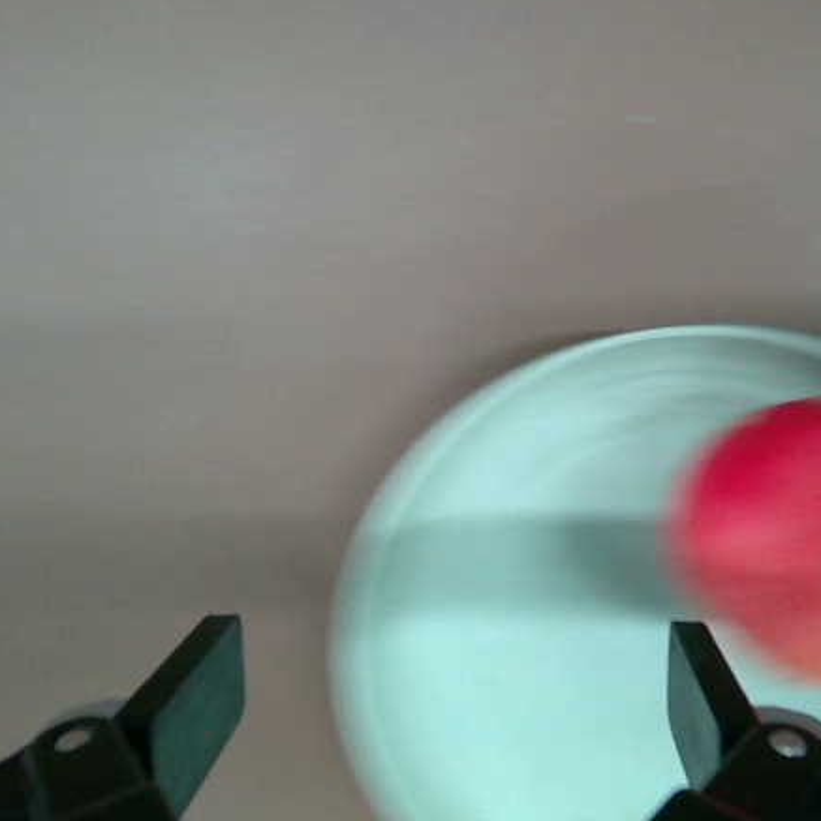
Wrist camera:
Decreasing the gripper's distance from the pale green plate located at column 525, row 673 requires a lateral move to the right.
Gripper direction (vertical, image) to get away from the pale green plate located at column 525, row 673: up.
